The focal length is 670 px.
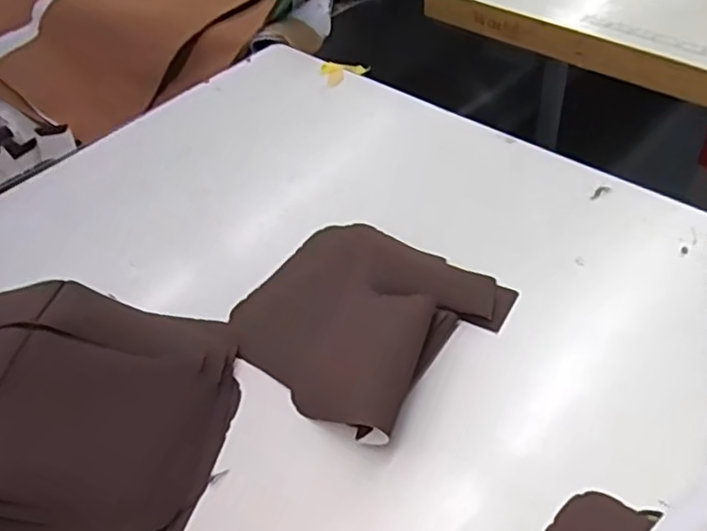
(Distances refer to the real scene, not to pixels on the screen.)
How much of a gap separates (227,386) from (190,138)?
272mm

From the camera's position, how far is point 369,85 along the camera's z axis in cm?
61.9

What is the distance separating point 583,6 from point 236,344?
3.160 feet

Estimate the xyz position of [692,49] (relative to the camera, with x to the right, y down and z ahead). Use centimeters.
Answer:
(32.9, -21.0, 64.5)

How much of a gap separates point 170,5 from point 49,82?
151mm

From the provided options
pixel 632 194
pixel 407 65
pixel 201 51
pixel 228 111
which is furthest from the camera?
pixel 407 65

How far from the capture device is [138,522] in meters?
0.339

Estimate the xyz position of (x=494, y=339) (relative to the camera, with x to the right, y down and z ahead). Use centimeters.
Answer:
(8.5, 4.5, 40.6)

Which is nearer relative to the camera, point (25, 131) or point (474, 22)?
point (25, 131)

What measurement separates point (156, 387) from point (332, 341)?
10.3 centimetres

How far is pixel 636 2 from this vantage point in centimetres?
117.1

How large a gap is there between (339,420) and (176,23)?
0.527 m

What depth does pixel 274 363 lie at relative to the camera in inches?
15.85

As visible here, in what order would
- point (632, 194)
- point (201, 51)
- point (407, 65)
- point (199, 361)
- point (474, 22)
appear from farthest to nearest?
point (407, 65)
point (474, 22)
point (201, 51)
point (632, 194)
point (199, 361)

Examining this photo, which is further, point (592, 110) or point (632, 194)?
point (592, 110)

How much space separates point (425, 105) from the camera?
58.6cm

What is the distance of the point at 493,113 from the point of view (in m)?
1.498

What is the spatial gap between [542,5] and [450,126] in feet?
2.045

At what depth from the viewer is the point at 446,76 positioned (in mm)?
1549

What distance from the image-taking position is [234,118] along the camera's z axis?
0.604 meters

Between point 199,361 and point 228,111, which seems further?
point 228,111

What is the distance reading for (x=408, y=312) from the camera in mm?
400

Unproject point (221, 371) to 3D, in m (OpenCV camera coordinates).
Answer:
(-0.077, 0.062, 0.394)
